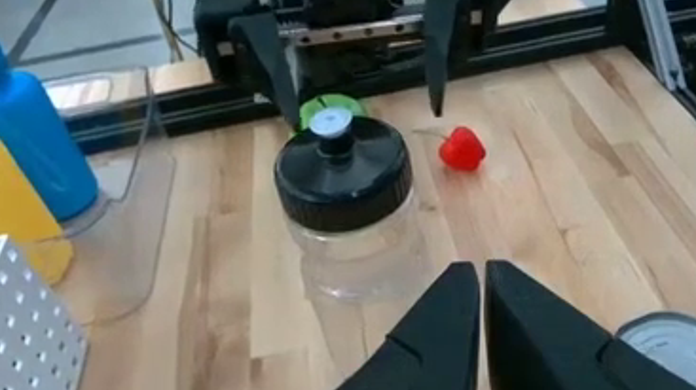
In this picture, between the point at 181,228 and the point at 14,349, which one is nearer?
the point at 14,349

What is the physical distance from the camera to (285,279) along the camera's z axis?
20.86 inches

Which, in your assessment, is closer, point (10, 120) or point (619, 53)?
point (10, 120)

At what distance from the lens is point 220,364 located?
18.85 inches

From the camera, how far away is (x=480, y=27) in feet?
1.289

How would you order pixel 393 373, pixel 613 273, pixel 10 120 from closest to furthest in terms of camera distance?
pixel 393 373, pixel 613 273, pixel 10 120

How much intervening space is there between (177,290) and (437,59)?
314mm

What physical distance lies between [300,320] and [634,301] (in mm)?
257

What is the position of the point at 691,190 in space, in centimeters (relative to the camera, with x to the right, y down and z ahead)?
(30.3, -0.4, 50.8)

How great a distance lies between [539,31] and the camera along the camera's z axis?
28.51 inches

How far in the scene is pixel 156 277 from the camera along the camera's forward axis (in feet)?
1.836

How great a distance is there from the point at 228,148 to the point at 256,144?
0.102 ft

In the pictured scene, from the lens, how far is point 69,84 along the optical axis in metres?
0.841

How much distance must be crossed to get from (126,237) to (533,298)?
0.569m

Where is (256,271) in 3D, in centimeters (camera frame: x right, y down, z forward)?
(-7.6, 6.5, 54.2)

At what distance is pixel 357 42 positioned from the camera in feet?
1.313

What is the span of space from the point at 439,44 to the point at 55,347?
0.344m

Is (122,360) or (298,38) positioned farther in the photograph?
(122,360)

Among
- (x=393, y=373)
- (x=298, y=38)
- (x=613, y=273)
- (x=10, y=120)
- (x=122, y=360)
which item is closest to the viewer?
(x=393, y=373)

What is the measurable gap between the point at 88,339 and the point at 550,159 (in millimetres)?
431

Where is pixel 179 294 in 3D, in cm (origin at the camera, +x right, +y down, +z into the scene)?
(-13.9, 8.3, 53.9)

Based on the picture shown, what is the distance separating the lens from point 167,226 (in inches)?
24.00

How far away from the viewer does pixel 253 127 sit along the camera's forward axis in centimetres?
70.7
